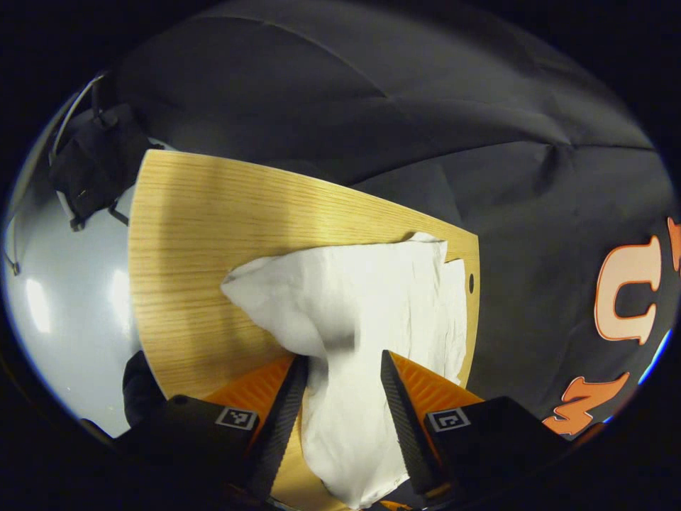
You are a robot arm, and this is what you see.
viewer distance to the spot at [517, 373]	493 millimetres
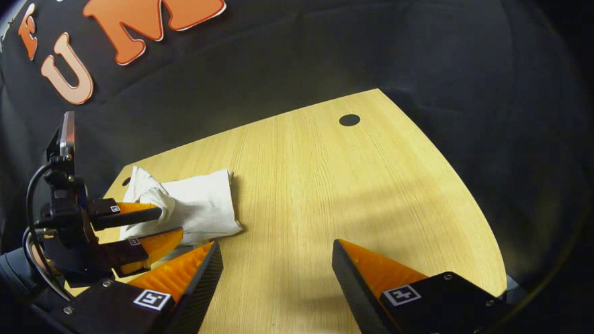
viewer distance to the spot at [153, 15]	304 millimetres
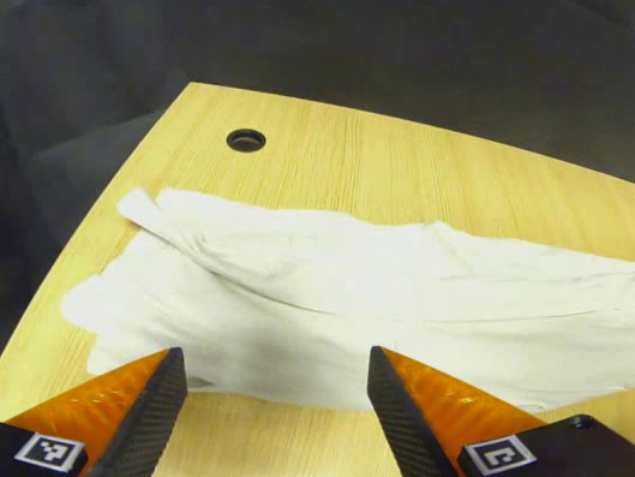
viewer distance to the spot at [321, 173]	425 millimetres
